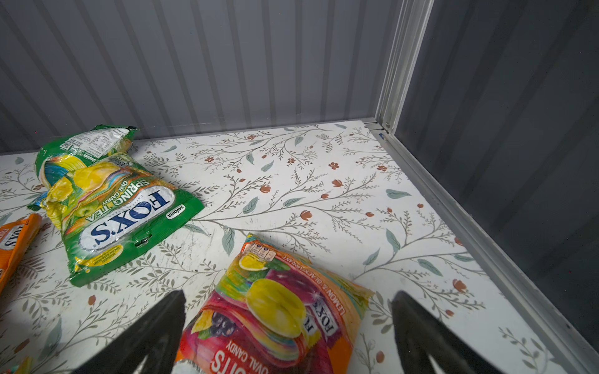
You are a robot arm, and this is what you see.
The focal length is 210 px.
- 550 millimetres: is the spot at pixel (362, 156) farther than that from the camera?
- no
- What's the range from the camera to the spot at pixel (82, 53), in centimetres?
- About 35.5 centimetres from the camera.
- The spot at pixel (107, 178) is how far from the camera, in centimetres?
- That's 25.5 centimetres.
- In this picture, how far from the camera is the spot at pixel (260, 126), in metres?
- Depth: 0.472 metres.
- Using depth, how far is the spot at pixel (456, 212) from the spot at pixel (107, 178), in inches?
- approx 18.4 inches
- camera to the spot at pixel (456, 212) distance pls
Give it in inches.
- The camera is 11.9 inches from the spot at pixel (456, 212).
